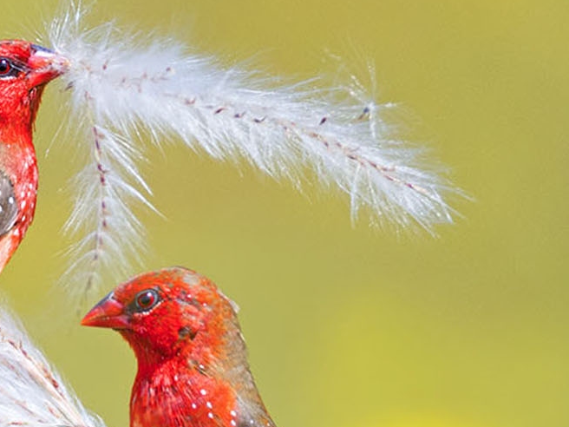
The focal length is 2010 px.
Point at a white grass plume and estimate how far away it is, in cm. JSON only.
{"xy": [220, 129], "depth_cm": 36.9}
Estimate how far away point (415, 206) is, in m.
0.355
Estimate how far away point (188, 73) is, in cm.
37.5
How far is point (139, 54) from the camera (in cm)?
38.1
